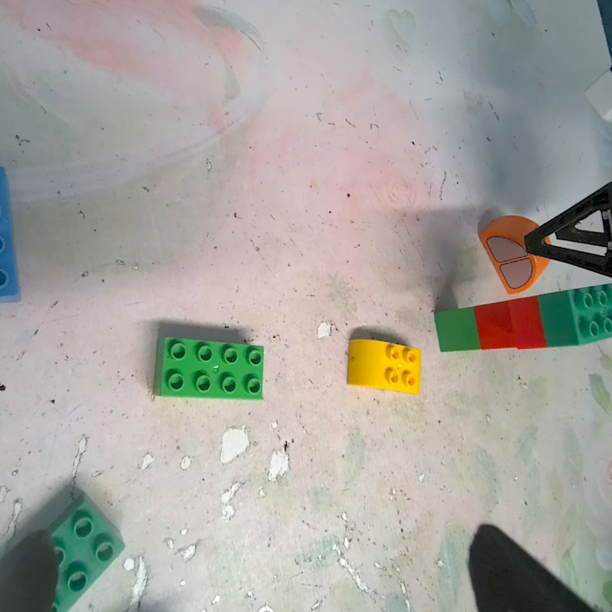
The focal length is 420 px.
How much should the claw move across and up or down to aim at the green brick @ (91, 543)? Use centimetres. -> Left 8.5 centimetres / down 11.0 centimetres.
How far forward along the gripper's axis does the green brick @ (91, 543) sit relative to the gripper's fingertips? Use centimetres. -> Around 7.3 centimetres.
